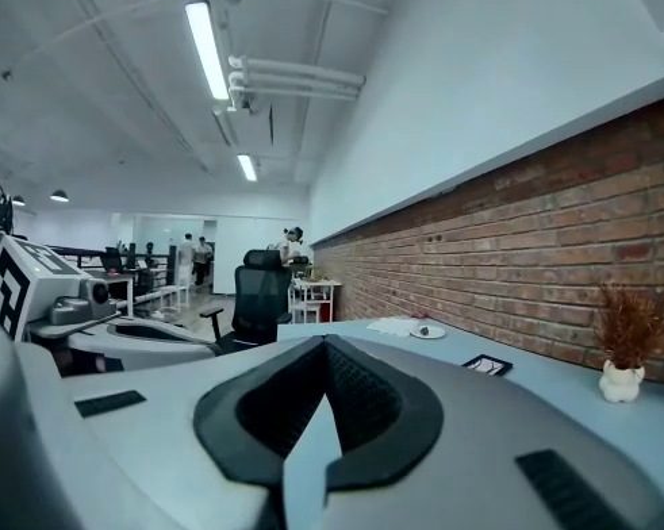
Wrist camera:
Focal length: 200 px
**Looking at this photo, what's the depth of point column 196, row 160?**
3.93 meters

**How far does the camera sit from point column 319, row 249?**
4.42 meters

**Could you estimate how far point column 167, row 188 is from the camera?**
4.13 meters

